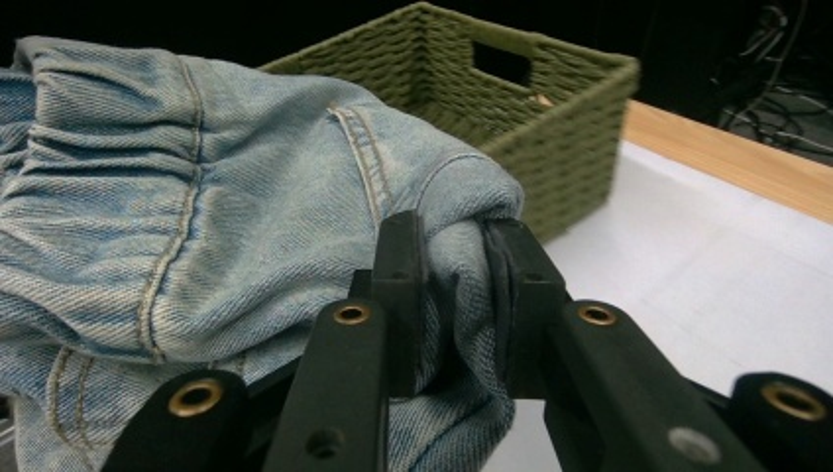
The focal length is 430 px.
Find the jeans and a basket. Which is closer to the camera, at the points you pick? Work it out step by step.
Jeans: pixel (207, 177), depth ≈ 15.2 cm
Basket: pixel (543, 122), depth ≈ 25.6 cm
Compare the depths: 15.2 < 25.6
Closer: jeans
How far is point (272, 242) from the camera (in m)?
0.133
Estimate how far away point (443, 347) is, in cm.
9.5
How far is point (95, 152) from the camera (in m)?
0.148
